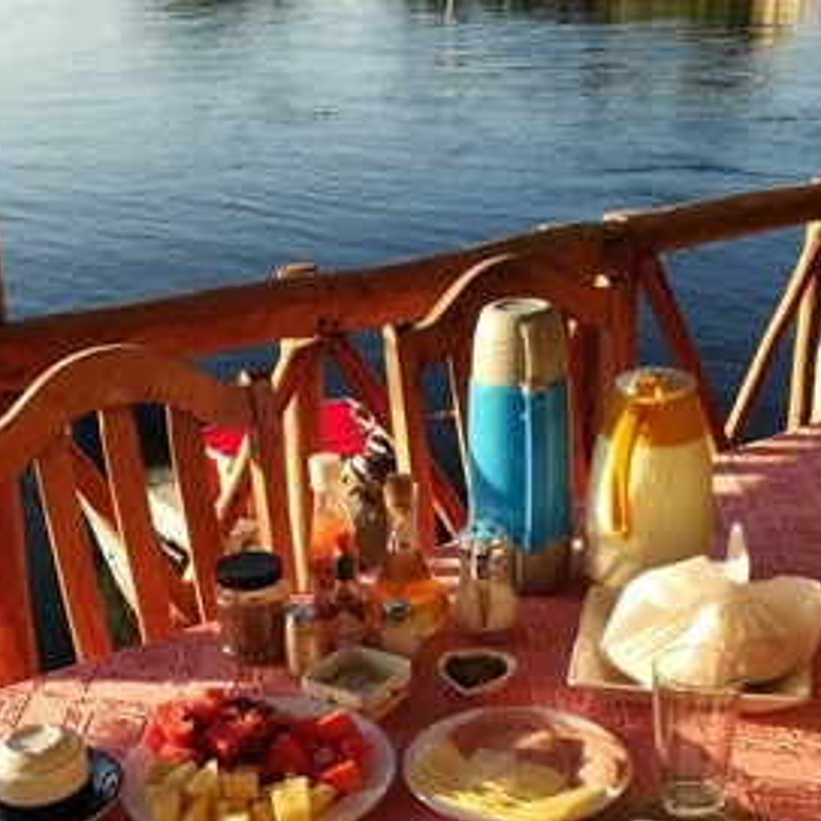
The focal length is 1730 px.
- What's the camera's distance to the white and blue thermos flask at (520,436)?
- About 1.95 meters.
- How much deeper does the point at (146,324) sit in the image than the point at (783,608)?
- Around 0.85 meters deeper.
- ok so the point at (52,780) and the point at (674,484), which one is further away from the camera in this shot
- It's the point at (674,484).
